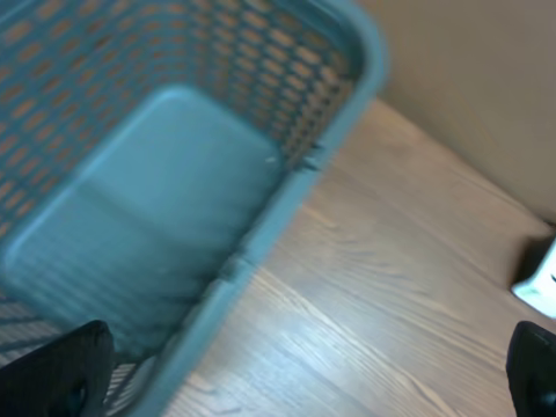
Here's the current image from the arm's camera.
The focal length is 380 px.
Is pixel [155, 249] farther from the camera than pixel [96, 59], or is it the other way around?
pixel [155, 249]

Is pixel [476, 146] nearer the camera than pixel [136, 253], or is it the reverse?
pixel [136, 253]

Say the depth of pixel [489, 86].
~54.6cm

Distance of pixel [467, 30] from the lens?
~50.9cm

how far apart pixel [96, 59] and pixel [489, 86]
~53.5cm

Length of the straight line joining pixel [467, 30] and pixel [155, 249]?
~52.4cm

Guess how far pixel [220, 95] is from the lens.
~56.7cm

